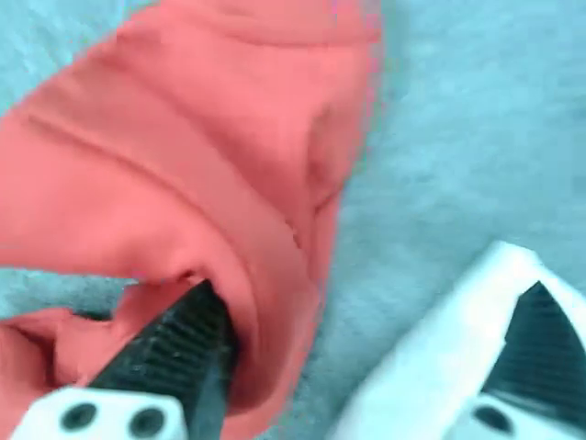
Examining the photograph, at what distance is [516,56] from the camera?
0.502ft

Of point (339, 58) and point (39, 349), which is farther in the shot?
point (39, 349)

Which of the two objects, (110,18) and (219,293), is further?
(110,18)

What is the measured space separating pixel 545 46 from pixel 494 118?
0.096 ft

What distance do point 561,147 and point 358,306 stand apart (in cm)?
10.5

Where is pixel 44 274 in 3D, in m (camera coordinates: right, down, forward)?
(-0.106, 0.023, 0.178)

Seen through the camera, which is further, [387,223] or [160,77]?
[387,223]

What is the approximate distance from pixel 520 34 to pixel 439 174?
0.185 feet

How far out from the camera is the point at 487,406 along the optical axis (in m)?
0.073

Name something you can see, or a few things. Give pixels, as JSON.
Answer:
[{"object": "red shirt", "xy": [202, 183]}]

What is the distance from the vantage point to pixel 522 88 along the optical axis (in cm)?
15.8

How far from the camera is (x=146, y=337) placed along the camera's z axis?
92mm

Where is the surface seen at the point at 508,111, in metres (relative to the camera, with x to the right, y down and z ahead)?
(0.082, -0.041, 0.161)

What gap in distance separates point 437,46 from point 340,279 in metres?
0.100

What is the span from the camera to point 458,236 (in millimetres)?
180

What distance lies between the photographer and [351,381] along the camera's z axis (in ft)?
0.675

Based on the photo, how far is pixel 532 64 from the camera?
154mm

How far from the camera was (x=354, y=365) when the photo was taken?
203 millimetres
